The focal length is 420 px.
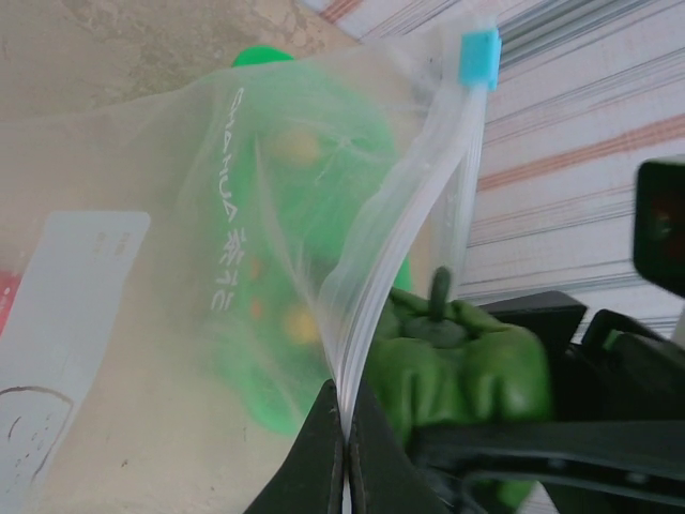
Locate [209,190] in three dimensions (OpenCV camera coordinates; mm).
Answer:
(-131, -65, 422)

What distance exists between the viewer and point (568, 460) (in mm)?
99

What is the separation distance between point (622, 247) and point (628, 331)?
2.091ft

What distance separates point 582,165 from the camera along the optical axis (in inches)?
28.51

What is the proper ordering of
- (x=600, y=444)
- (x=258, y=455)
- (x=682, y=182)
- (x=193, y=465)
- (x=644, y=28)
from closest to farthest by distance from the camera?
(x=600, y=444) → (x=682, y=182) → (x=193, y=465) → (x=258, y=455) → (x=644, y=28)

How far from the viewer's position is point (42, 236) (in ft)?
1.068

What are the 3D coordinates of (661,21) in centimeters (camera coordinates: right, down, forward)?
(51.9, -37.2, 66.3)

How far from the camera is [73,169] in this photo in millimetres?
352

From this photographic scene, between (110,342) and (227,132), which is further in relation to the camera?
(227,132)

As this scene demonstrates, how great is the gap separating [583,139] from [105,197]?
0.747m

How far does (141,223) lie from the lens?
0.382 m

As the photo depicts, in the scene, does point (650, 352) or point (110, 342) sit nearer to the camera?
point (650, 352)

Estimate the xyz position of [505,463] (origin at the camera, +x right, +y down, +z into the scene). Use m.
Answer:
(0.041, 0.051, 0.102)

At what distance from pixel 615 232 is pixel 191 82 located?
68.3cm

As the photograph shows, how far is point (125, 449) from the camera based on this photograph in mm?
339

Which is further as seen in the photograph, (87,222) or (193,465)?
(193,465)

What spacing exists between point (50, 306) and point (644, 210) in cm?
37.5

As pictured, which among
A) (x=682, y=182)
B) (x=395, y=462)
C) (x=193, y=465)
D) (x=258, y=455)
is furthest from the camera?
(x=258, y=455)

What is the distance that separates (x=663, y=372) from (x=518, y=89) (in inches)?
31.66

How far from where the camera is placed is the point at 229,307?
16.07 inches

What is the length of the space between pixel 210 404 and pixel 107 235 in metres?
0.182

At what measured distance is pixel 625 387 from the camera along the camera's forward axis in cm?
13.6

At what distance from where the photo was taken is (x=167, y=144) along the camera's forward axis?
16.35 inches
